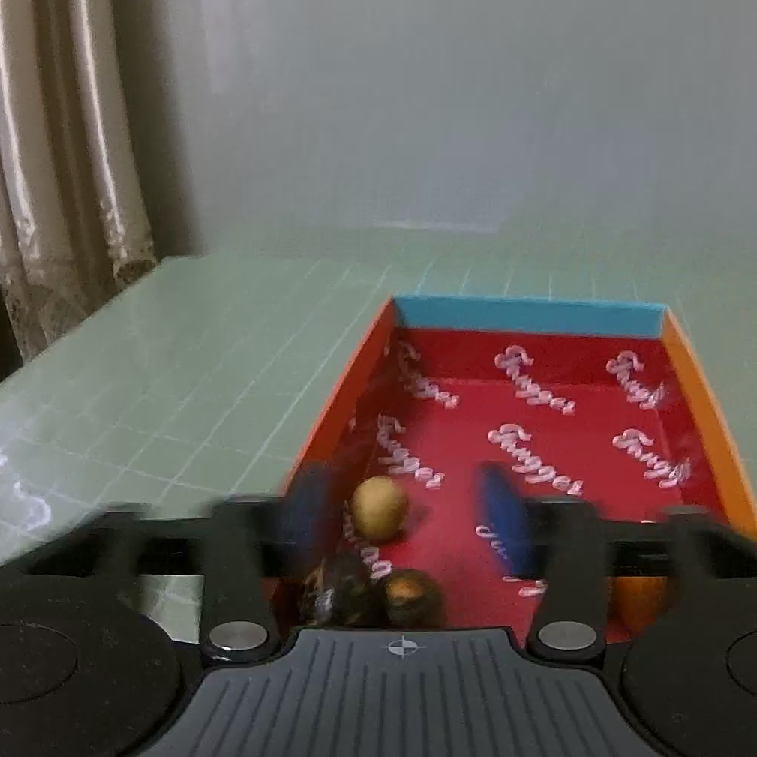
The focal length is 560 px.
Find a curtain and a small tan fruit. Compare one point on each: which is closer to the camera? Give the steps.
Curtain: at (51, 121), depth ≈ 52.0 cm
Small tan fruit: at (379, 508), depth ≈ 23.2 cm
Comparison: 23.2 < 52.0
Answer: small tan fruit
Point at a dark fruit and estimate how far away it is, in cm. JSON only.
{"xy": [340, 594], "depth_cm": 16.8}
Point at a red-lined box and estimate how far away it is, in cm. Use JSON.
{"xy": [527, 316], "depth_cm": 32.3}
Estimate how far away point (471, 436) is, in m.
0.302
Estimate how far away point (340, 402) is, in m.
0.248
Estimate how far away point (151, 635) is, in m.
0.057
